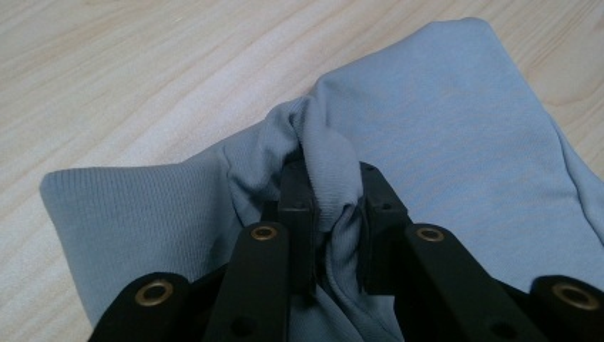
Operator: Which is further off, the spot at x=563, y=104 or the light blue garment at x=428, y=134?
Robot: The spot at x=563, y=104
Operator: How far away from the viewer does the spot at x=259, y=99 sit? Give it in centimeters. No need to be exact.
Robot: 14 centimeters
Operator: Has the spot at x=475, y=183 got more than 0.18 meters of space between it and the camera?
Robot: No
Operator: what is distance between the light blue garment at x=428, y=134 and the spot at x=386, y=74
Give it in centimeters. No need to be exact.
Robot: 3 centimeters
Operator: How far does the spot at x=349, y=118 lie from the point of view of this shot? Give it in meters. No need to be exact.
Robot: 0.13 meters
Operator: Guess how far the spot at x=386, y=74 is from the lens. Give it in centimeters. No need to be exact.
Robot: 14 centimeters
